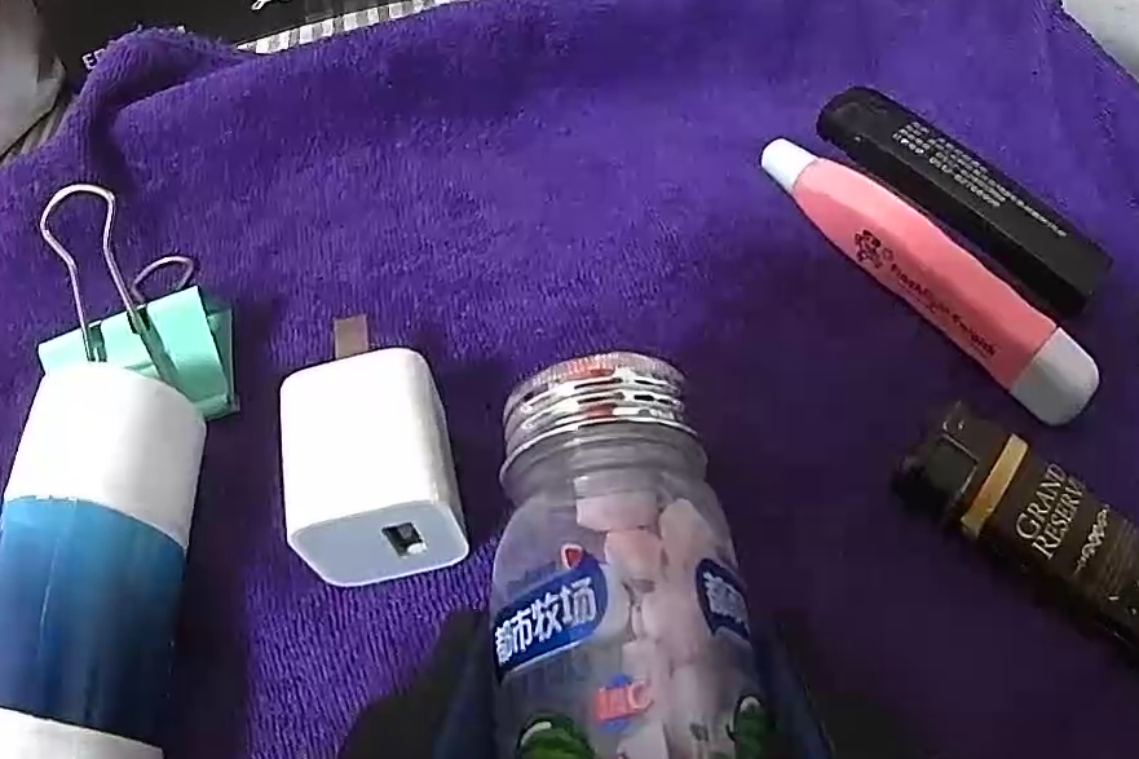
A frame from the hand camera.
Which side of centre, right or left, is the only one the green binder clip is present in? Answer in JSON.
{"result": "left"}
Name the side of the green binder clip where the white charger is, left or right. Answer in JSON.
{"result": "right"}
To slide the white charger until it touches the candy bottle located at (631, 649), which way, right or left, must the white charger be pushed as seen in the image? Answer in JSON.
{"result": "right"}
Under the convention that brightness falls off with distance from the lens in a depth image, which object shows up more brightly, the green binder clip or the candy bottle located at (631, 649)? Answer in JSON.
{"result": "the candy bottle"}
